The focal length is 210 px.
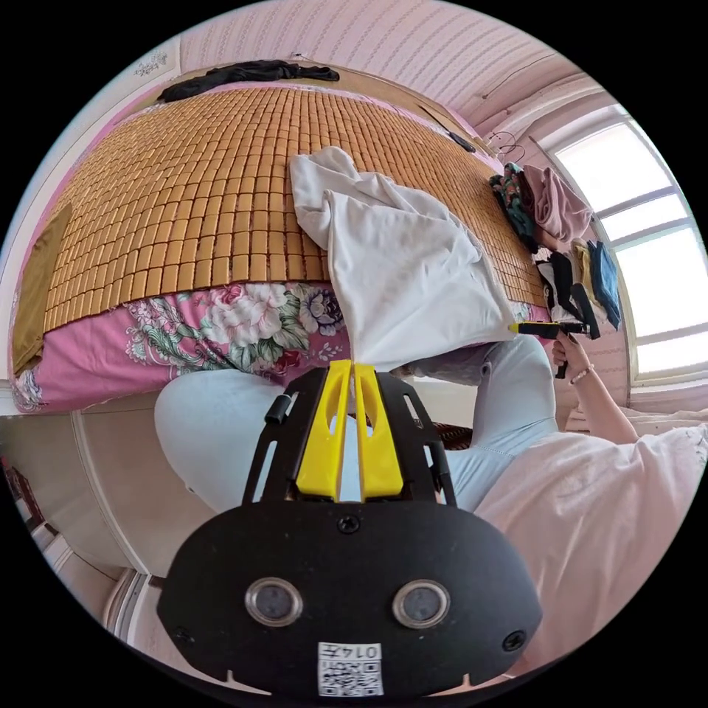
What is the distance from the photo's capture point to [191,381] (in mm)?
201

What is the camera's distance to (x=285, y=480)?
0.198 ft

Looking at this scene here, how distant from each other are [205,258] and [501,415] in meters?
0.592

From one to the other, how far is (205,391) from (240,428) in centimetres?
6.5

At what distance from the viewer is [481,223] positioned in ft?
1.646

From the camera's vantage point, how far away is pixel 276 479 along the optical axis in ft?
0.199

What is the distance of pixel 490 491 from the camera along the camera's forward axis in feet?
0.699

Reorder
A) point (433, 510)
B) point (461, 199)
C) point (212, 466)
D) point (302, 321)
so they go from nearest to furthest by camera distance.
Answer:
point (433, 510), point (212, 466), point (302, 321), point (461, 199)

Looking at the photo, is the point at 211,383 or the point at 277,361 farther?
the point at 277,361

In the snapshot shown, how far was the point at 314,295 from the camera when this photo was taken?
28.6 cm

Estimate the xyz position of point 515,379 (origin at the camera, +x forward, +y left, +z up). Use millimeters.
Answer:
(419, -384, -44)

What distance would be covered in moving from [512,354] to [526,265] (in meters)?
0.460

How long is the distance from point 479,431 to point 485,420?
0.029 metres

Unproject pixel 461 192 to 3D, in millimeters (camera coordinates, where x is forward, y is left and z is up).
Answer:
(493, -341, 554)

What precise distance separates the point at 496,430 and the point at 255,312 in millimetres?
460

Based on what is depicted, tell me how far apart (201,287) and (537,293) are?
101.9cm

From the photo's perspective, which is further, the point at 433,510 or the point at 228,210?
the point at 228,210

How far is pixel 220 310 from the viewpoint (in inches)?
9.20

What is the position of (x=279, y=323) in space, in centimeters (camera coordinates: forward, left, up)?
(26.8, 10.6, 5.1)

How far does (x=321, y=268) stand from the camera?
0.292 meters

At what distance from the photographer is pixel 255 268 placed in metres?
0.248

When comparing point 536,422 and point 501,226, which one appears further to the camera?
point 501,226

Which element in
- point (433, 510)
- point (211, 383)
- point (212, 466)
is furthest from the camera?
point (211, 383)
